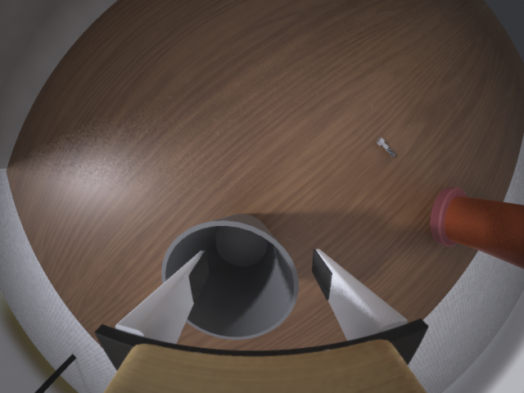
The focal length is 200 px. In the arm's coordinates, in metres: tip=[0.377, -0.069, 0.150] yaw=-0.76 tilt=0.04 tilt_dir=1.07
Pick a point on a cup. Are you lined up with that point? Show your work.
Cup: at (237, 277)
Where the gripper would land: (260, 230)
Offset right in the picture ≈ -0.025 m
Offset up in the picture ≈ -0.045 m
Picture right, in the arm's axes = (cos(yaw), sin(yaw)) = (cos(-0.76), sin(-0.76)) = (0.725, -0.689)
Picture up, in the arm's axes = (-sin(yaw), cos(yaw)) = (0.689, 0.725)
Move = offset right * picture right + offset up * picture up = -0.025 * (0.725, -0.689) + (-0.045) * (0.689, 0.725) = (-0.049, -0.015) m
Goal = tip + move = (0.377, -0.069) + (-0.049, -0.015) = (0.328, -0.084) m
Distance to move = sqrt((-0.049)^2 + (-0.015)^2) = 0.051 m
Lined up (within 0.02 m)? 0.051 >= 0.02, so no
